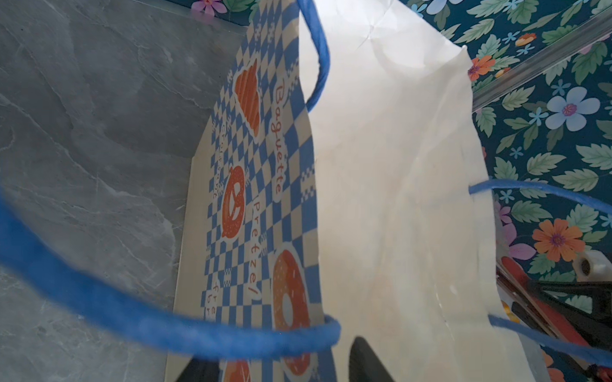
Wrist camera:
Question: Could you estimate how far the spot at 53,248 is from the camera?
Answer: That's 10.7 in.

Question: Could you estimate how far the spot at 530,75 is from the camera?
Answer: That's 28.2 in.

Question: Could you estimate how far the spot at 278,111 is from the camera?
Answer: That's 4.6 in.

Question: Could you estimate how far the spot at 257,307 is from the camera?
Answer: That's 4.5 in.

Question: Could you estimate how far the spot at 156,238 is from the camera?
Answer: That's 12.7 in.

